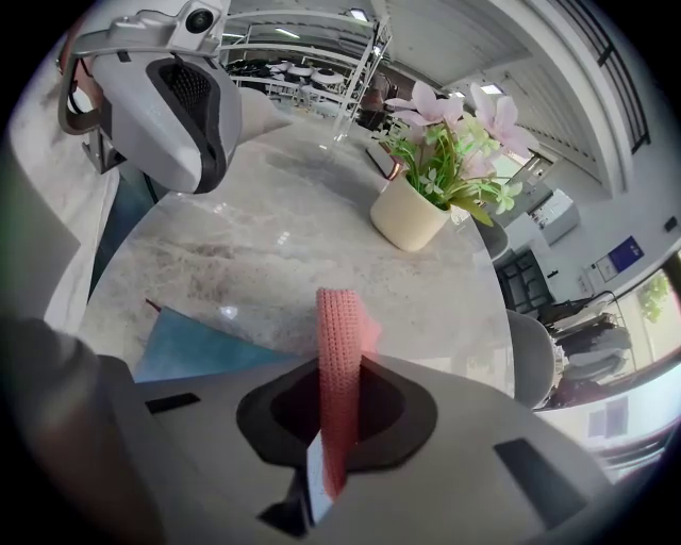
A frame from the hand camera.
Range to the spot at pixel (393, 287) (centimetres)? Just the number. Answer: 19.1
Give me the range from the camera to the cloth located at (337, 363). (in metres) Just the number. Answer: 0.071
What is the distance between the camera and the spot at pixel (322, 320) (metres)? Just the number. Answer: 0.081
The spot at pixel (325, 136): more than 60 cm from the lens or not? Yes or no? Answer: No.
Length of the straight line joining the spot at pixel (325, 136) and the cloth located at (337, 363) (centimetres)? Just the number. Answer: 50.9
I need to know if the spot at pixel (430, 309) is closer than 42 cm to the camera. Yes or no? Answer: Yes.
